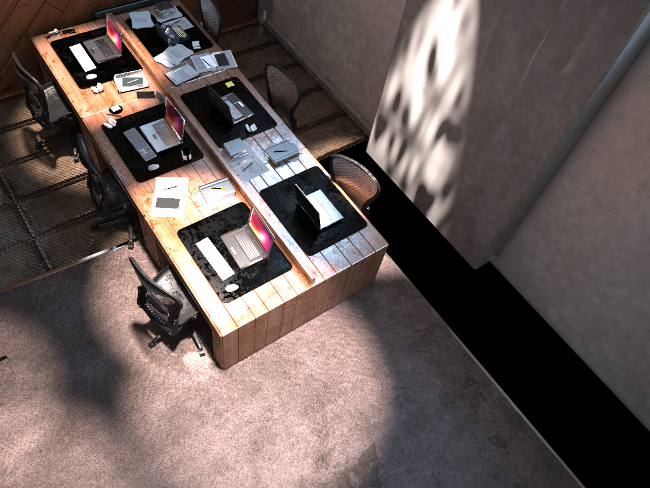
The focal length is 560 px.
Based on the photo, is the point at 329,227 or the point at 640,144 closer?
the point at 640,144

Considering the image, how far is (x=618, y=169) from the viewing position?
4.37 meters

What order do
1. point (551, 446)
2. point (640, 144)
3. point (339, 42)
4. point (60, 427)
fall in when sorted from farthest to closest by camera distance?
point (339, 42) > point (551, 446) > point (60, 427) > point (640, 144)

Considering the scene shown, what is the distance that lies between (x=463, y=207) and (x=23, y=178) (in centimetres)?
457

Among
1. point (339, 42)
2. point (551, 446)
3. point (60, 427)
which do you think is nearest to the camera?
point (60, 427)

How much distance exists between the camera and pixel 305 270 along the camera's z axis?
478cm

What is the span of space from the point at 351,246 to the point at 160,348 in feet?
6.42

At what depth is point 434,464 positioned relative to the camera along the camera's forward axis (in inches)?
190

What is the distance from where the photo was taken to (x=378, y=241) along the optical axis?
5153 mm

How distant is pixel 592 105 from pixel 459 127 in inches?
50.2

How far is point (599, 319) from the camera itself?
17.0 feet

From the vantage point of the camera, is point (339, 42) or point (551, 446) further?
point (339, 42)

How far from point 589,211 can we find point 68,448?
4.72 metres

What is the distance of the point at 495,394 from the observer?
17.2ft

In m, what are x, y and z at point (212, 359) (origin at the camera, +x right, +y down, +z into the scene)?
(-1.01, 1.04, 5.09)

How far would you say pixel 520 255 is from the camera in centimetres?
569

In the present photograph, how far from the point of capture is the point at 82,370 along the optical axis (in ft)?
16.0

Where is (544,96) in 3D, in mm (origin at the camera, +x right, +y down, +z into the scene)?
(1656, -1114, 4250)

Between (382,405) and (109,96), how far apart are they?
407 centimetres

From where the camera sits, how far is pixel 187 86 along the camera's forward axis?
596cm

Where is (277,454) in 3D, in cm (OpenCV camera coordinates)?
(-40, 176, 471)

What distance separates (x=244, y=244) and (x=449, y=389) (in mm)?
2315
